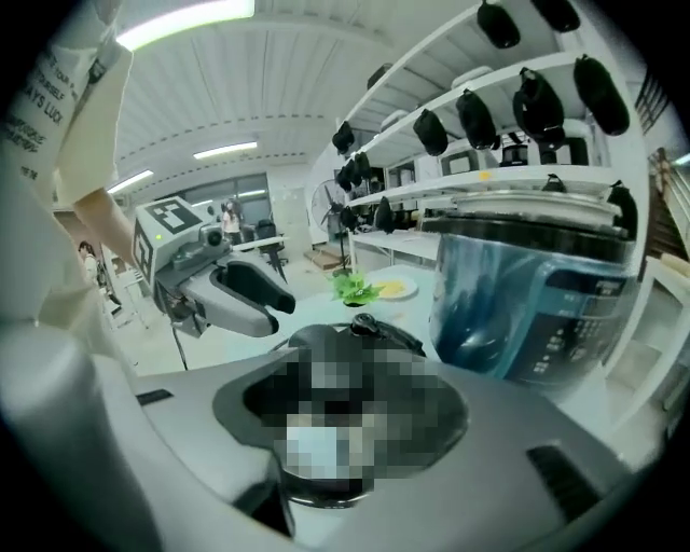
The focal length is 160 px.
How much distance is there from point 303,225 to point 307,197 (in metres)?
0.791

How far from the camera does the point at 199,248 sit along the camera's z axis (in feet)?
0.476

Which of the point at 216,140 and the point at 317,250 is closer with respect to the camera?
the point at 216,140

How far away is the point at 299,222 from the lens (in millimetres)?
4211

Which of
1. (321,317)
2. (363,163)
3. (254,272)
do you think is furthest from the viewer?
(363,163)

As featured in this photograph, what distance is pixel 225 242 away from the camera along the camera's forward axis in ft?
0.599

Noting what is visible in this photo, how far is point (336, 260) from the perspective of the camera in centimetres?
307.4

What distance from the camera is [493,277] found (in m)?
0.103

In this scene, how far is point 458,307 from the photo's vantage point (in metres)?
0.144

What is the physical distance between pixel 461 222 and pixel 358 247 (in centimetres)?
289.4

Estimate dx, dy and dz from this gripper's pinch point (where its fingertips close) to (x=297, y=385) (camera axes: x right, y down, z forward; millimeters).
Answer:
(-19, 12, -26)

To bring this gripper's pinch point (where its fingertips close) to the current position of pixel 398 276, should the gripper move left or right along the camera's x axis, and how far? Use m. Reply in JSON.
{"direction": "right", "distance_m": 0.192}

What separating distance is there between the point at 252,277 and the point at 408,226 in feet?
8.593

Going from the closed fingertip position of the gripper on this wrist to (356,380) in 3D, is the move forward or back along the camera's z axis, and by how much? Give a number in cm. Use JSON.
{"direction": "back", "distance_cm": 2.6}

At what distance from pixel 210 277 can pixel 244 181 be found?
5.207 metres

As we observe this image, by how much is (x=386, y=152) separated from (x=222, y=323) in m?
1.654

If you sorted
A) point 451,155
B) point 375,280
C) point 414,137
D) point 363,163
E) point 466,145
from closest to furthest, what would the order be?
1. point 375,280
2. point 466,145
3. point 451,155
4. point 414,137
5. point 363,163

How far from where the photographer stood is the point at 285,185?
4031mm

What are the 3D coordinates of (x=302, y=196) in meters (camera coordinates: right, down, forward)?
(-1.061, -2.006, 4.098)

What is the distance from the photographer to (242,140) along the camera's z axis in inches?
98.27

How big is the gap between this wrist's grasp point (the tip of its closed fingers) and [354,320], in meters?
0.105

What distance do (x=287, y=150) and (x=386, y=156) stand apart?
3612 millimetres

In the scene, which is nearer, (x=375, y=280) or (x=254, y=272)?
(x=254, y=272)

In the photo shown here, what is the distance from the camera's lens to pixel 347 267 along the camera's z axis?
2.814m

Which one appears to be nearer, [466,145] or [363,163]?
[466,145]

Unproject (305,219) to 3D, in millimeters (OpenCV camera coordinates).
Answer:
(-986, -1413, 4265)

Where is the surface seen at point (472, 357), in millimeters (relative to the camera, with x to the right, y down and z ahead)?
(130, 85, 125)
